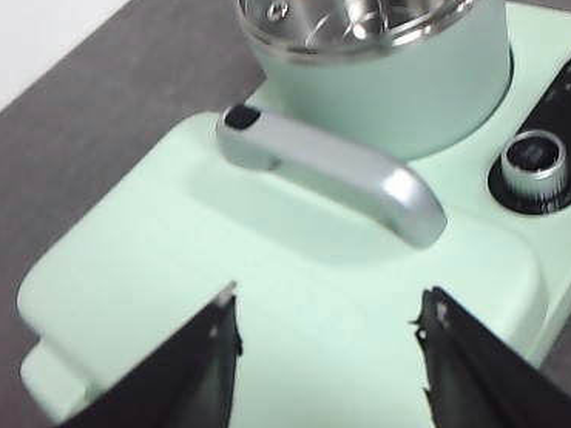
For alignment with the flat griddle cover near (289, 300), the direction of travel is left.
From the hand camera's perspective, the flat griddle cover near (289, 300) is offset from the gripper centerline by 11.6 cm down.
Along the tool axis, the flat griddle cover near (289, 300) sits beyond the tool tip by 17.3 cm.
